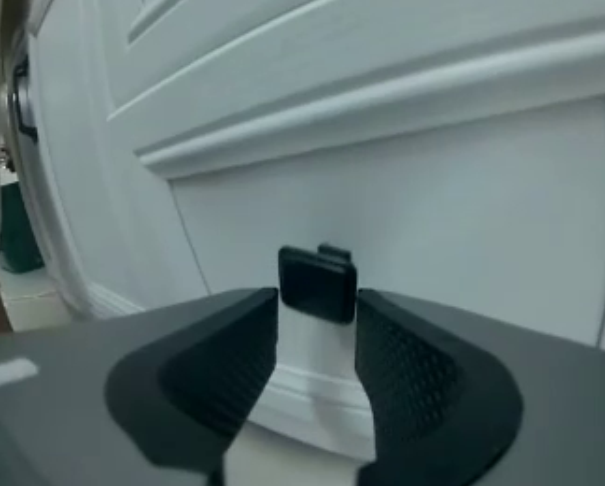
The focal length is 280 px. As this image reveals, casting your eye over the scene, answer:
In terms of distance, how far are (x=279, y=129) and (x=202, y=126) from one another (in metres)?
0.041

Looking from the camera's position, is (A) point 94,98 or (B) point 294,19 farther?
(A) point 94,98

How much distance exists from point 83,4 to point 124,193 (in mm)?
157

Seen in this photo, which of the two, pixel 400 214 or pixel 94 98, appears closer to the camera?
pixel 400 214

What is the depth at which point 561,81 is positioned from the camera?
0.047m

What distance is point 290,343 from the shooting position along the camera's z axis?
0.497 feet

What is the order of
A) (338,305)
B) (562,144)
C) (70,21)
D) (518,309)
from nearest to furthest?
(562,144)
(518,309)
(338,305)
(70,21)

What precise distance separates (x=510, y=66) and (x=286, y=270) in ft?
0.346

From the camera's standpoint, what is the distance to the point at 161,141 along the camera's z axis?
0.429 feet

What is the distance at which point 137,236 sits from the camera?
19.7cm

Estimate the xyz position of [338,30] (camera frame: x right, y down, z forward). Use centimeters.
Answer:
(1.1, -6.1, 6.6)

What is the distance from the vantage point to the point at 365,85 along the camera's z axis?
0.072 m

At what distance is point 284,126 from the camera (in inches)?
3.59

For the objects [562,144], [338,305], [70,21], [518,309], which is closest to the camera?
[562,144]

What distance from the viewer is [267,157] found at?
0.103m

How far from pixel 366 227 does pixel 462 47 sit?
0.210ft

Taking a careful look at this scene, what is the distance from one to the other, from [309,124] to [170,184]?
3.69 inches

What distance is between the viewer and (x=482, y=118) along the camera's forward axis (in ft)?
0.206

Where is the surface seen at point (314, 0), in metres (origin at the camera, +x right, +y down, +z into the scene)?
(0.003, -0.074, 0.066)

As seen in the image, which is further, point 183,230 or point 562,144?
point 183,230

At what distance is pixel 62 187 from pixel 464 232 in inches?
15.82

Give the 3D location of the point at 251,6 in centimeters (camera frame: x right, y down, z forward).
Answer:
(-2.0, -8.4, 7.7)

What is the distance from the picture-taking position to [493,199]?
2.85 inches
